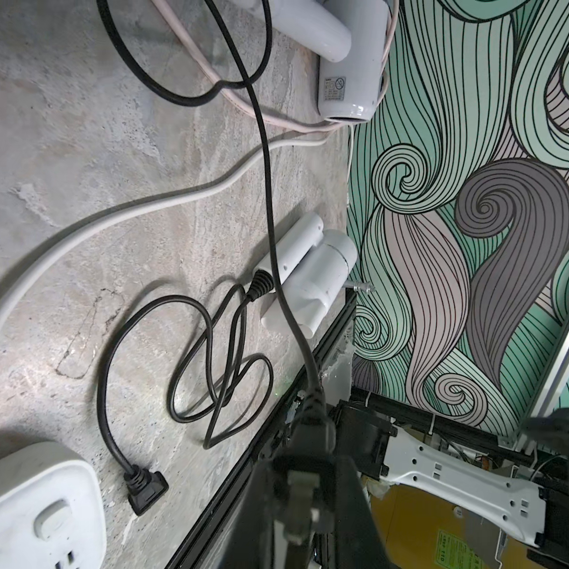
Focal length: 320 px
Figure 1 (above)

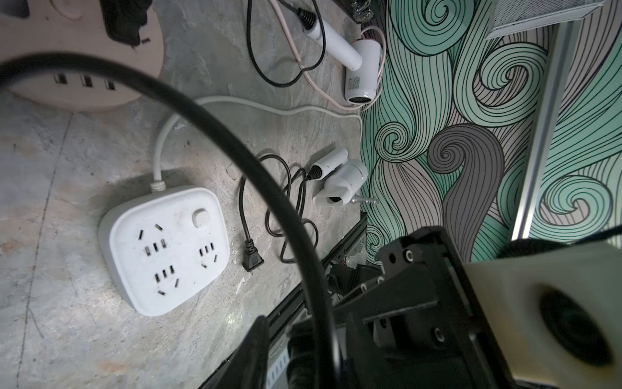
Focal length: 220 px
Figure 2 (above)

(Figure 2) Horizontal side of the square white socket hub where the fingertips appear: right
